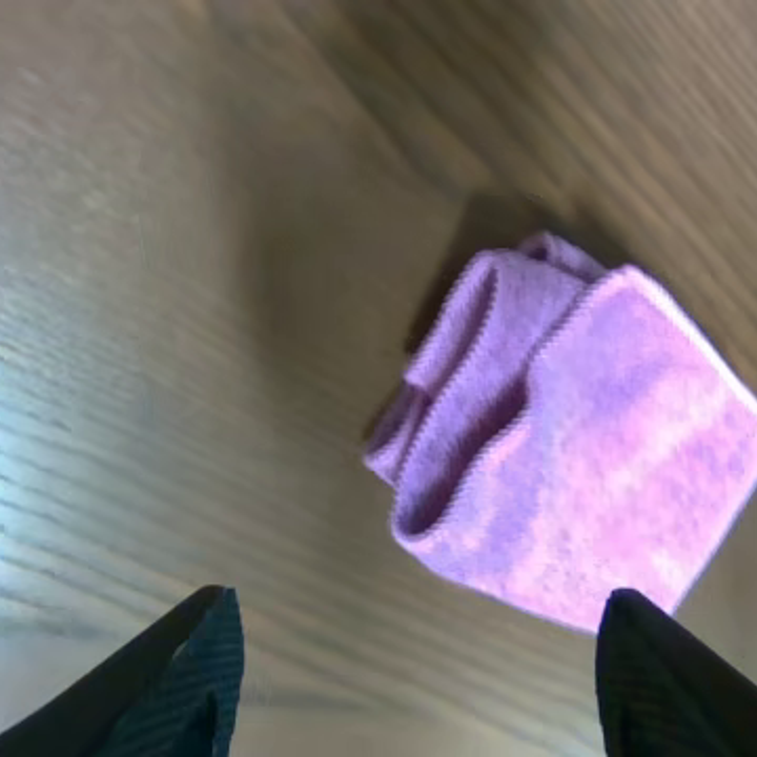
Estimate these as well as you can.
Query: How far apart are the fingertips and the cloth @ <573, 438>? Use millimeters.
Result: About 158 mm
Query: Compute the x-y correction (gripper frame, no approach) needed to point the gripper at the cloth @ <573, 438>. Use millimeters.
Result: 57 mm to the right, 52 mm down
